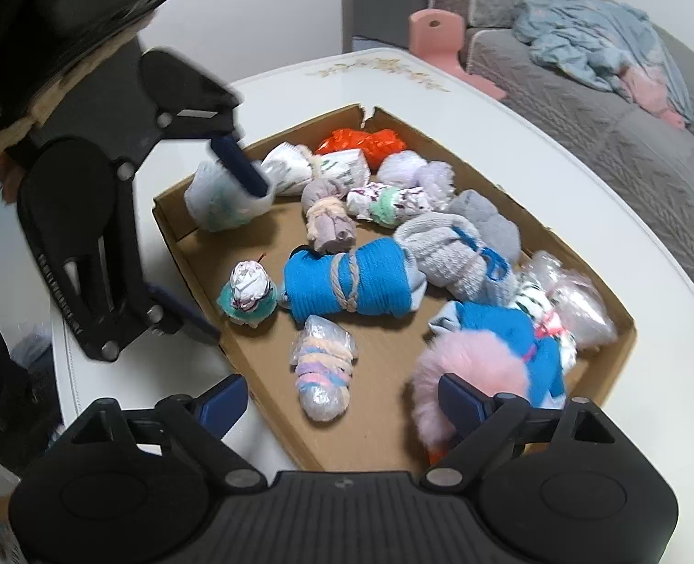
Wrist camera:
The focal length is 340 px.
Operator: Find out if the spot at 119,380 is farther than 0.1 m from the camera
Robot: Yes.
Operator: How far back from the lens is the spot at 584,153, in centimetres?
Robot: 69.2 cm.
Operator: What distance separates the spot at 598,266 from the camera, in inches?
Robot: I'd estimate 9.4 in.
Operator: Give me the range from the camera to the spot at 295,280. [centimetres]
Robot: 19.8 cm, roughly.
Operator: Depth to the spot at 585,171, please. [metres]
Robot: Maybe 0.310 m.
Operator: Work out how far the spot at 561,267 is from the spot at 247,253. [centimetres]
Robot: approx 22.3 cm
